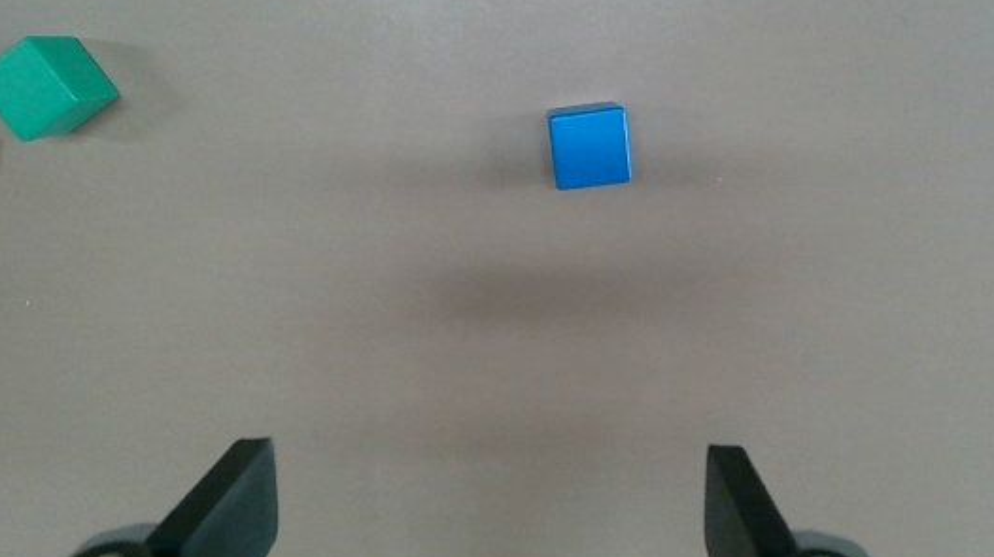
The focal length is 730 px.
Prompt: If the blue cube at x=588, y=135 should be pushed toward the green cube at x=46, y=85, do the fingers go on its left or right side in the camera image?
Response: right

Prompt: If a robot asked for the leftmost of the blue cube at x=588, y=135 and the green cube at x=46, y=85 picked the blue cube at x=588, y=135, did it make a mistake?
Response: yes

